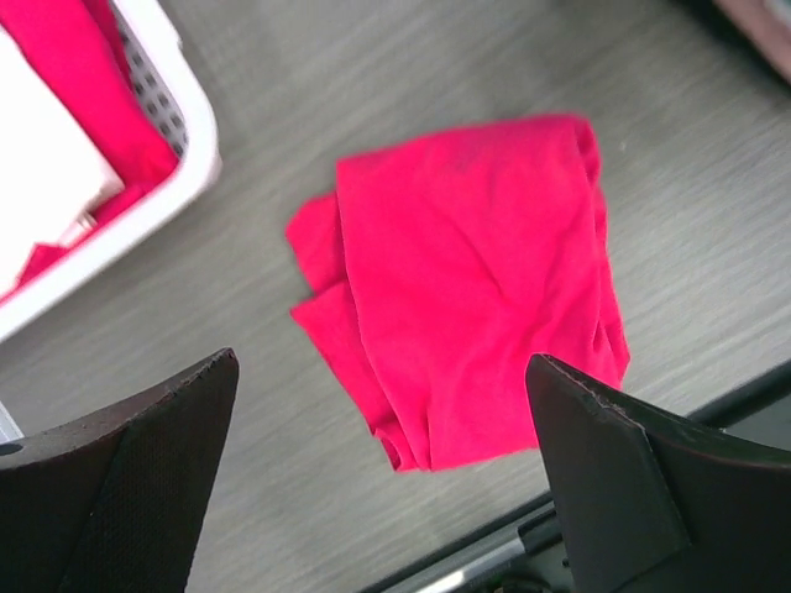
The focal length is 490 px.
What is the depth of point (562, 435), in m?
0.119
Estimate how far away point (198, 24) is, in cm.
32.0
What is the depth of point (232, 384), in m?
0.144
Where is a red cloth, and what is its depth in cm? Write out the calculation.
Location: (451, 258)
Endpoints: (430, 136), (481, 460)
Span in pixels = √((481 - 430)² + (460 - 136)²) = 328 px
Actual span ≈ 20.2 cm
Distance from the camera = focal length · actual span / span in pixels = 490 · 20.2 / 328 = 30.2 cm
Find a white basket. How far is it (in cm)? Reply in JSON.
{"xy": [174, 101], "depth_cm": 22.4}
